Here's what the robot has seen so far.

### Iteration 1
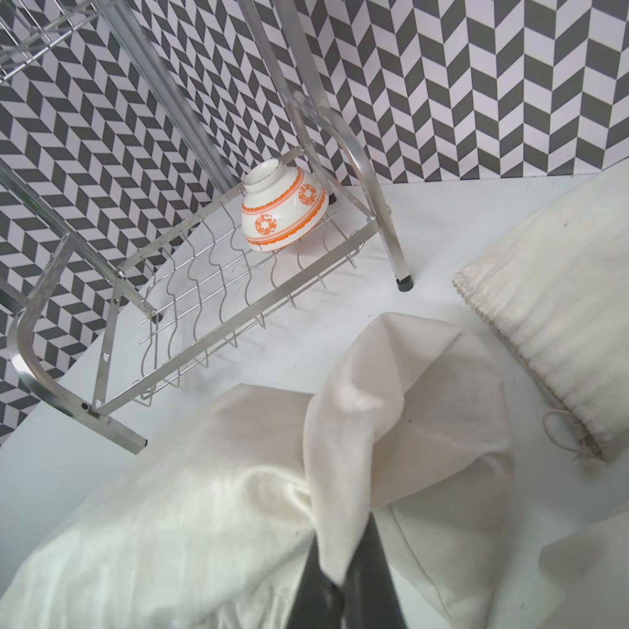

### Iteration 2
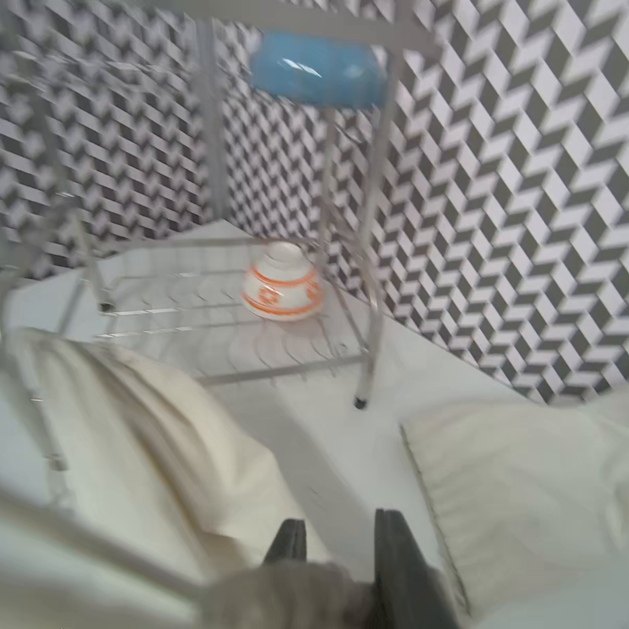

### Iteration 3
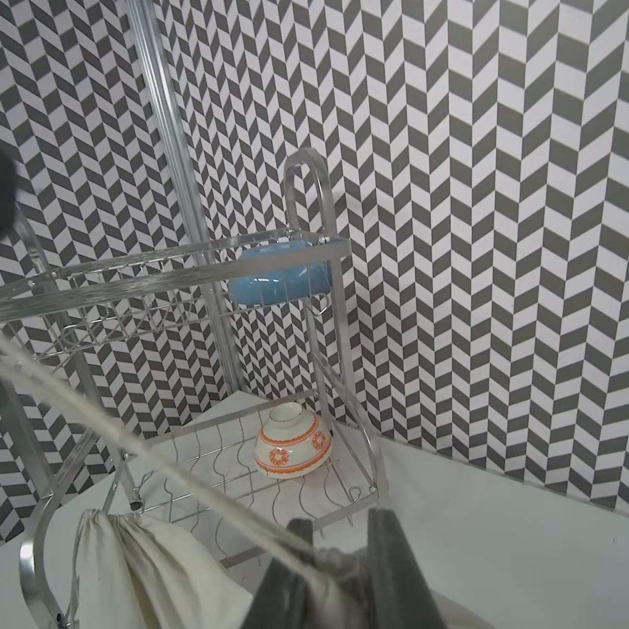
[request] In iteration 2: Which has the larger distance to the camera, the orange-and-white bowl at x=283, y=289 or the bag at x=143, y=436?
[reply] the orange-and-white bowl
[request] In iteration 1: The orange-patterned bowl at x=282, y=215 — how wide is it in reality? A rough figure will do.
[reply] 106 millimeters
